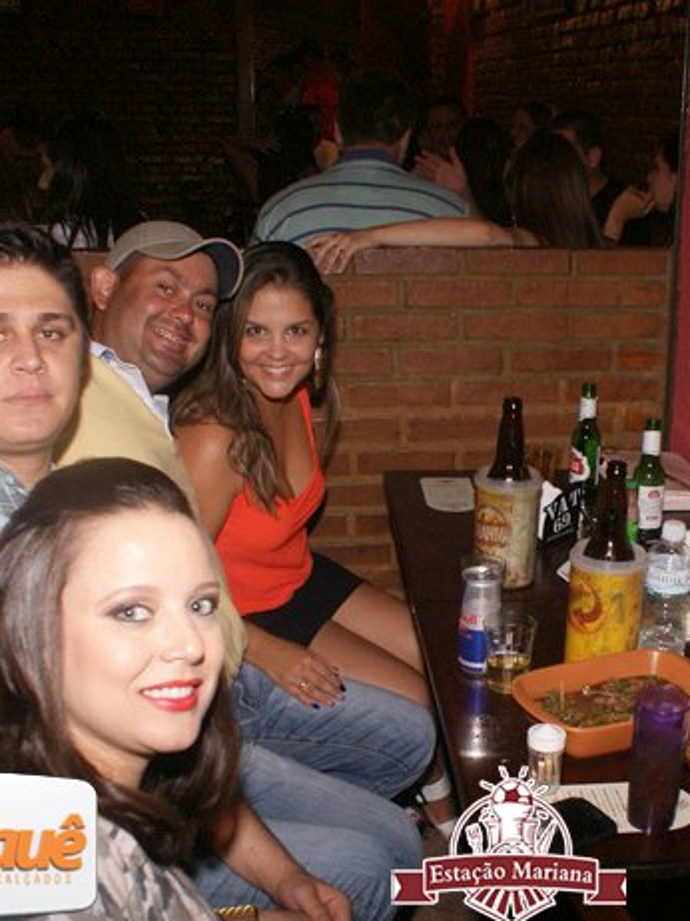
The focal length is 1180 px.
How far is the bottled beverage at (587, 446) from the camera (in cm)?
232.9
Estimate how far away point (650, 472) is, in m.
2.06
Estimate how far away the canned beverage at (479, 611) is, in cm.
160.7
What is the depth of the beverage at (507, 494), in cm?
190.1
